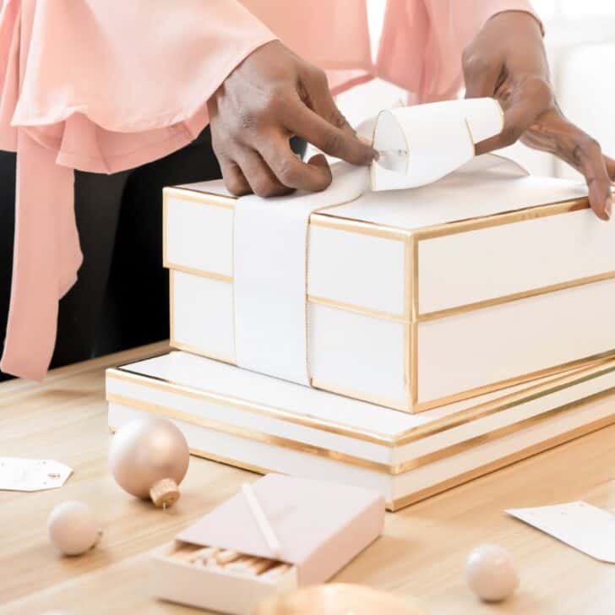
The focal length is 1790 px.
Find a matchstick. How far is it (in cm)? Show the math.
Position in the image: (261, 519)
Edges: (244, 482), (278, 556)
Size in the image = √((278 - 244)² + (556 - 482)²) = 81 px
Physical size ≈ 4.7 cm
Depth = focal length · physical size / size in the image = 1790 · 4.7 / 81 = 103.9 cm
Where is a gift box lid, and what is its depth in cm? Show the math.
Position in the image: (440, 198)
Edges: (166, 188), (585, 192)
Size in the image = √((585 - 166)² + (192 - 188)²) = 419 px
Physical size ≈ 29.0 cm
Depth = focal length · physical size / size in the image = 1790 · 29.0 / 419 = 123.9 cm
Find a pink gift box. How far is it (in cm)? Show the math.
Position in the image: (296, 530)
Edges: (153, 585), (383, 501)
Size in the image = √((383 - 153)² + (585 - 501)²) = 245 px
Physical size ≈ 14.1 cm
Depth = focal length · physical size / size in the image = 1790 · 14.1 / 245 = 103.0 cm
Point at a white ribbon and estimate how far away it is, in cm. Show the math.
Position in the image: (289, 225)
Edges: (236, 359), (481, 98)
Size in the image = √((481 - 236)² + (359 - 98)²) = 358 px
Physical size ≈ 24.8 cm
Depth = focal length · physical size / size in the image = 1790 · 24.8 / 358 = 124.0 cm
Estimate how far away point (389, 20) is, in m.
1.623
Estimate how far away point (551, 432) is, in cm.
125.2
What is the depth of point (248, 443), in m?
1.210
